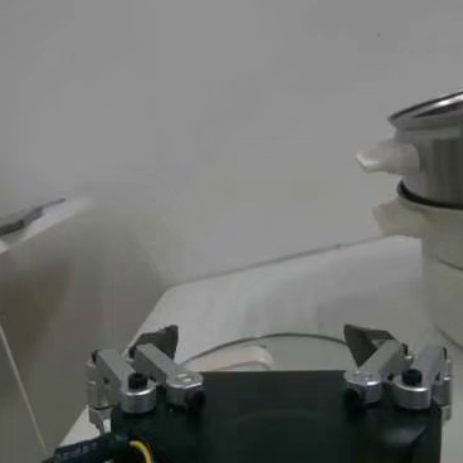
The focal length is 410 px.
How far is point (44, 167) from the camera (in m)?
0.767
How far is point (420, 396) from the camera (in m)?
0.146
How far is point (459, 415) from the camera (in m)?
0.314
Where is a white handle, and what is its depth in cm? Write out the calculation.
Pixel: (391, 157)
Endpoints: (356, 157), (418, 157)
Apparent size = 418 − 356 = 62 px
True size ≈ 5.7 cm
Distance = focal length × true size / apparent size = 410 × 5.7 / 62 = 37.7 cm
